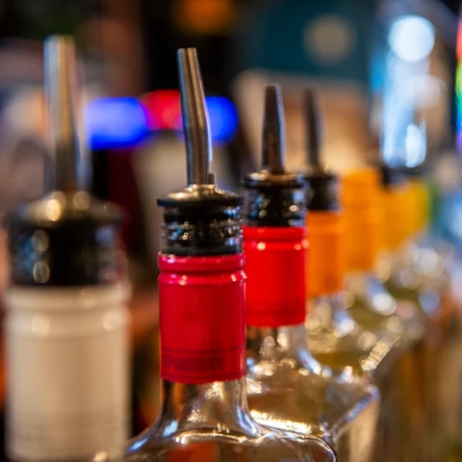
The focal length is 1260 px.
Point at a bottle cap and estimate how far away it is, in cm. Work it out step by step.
Pixel: (67, 209)
Opposite edges: (62, 36), (65, 284)
Apparent span = sqrt((65 - 62)**2 + (284 - 36)**2) = 248 px
True span ~ 8.6 cm
Depth = focal length * true span / apparent span = 1260 * 8.6 / 248 = 43.7 cm
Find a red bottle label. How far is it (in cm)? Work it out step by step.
Pixel: (202, 318)
Opposite edges: (201, 257), (202, 383)
Apparent span = sqrt((202 - 201)**2 + (383 - 257)**2) = 126 px
True span ~ 4.2 cm
Depth = focal length * true span / apparent span = 1260 * 4.2 / 126 = 42.0 cm
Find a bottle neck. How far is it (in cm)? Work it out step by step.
Pixel: (206, 406)
Opposite edges: (162, 403), (247, 408)
Apparent span = sqrt((247 - 162)**2 + (408 - 403)**2) = 85 px
True span ~ 3.1 cm
Depth = focal length * true span / apparent span = 1260 * 3.1 / 85 = 46.0 cm
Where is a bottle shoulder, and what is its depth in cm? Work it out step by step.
Pixel: (309, 400)
Opposite edges: (247, 396), (376, 404)
Apparent span = sqrt((376 - 247)**2 + (404 - 396)**2) = 129 px
True span ~ 5.2 cm
Depth = focal length * true span / apparent span = 1260 * 5.2 / 129 = 50.8 cm
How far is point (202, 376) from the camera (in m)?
0.417
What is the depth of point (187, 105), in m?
0.416
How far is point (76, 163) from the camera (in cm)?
45.3
